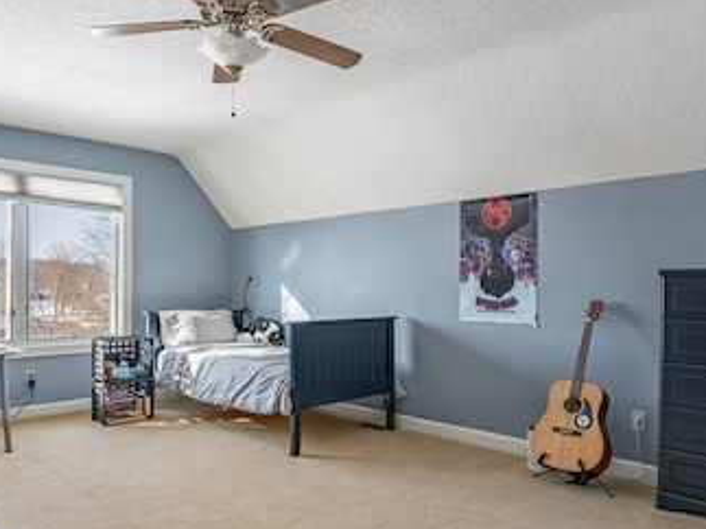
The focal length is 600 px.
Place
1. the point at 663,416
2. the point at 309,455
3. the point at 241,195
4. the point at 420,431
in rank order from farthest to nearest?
the point at 241,195 > the point at 420,431 > the point at 309,455 > the point at 663,416

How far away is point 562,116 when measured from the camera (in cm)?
359

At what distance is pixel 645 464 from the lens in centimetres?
358

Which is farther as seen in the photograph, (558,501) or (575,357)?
(575,357)

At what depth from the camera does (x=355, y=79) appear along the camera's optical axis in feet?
12.4

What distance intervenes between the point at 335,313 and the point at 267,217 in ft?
4.07

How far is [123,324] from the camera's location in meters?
5.35

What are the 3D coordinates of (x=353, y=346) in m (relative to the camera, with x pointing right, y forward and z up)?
(-0.02, 4.38, -0.61)

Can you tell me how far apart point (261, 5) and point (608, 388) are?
2921 mm

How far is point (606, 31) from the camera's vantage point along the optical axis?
3050mm

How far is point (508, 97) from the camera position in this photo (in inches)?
142

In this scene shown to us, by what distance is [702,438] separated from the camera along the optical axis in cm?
298

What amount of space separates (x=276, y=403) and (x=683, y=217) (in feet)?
8.77

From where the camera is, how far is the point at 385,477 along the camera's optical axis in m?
3.47

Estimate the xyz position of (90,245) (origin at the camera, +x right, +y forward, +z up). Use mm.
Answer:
(-2376, 5228, 158)

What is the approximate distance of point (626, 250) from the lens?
3.74 metres

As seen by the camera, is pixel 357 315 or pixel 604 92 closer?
pixel 604 92

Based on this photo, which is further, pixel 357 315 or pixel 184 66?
pixel 357 315

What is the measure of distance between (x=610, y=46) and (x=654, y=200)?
3.27ft

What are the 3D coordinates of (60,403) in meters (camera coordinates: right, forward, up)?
(-2.52, 4.90, -1.19)

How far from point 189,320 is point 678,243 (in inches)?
149

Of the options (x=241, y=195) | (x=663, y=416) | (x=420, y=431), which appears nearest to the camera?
(x=663, y=416)

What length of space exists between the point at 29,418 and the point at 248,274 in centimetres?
240
